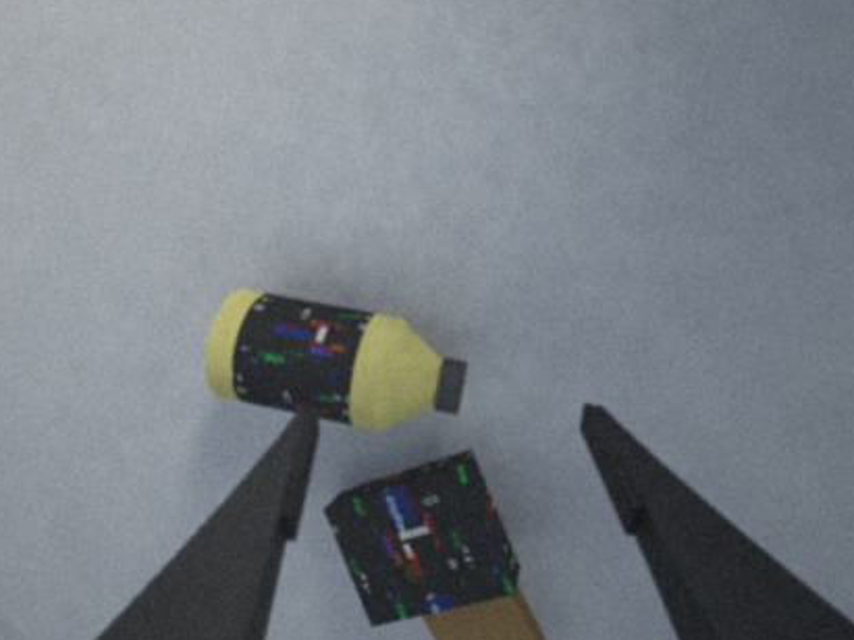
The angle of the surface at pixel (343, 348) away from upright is 48°.
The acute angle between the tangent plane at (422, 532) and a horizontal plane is 14°.
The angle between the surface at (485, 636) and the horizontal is 0°.
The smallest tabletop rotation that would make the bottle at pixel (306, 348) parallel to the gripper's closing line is 7°.
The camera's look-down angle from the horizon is 68°.
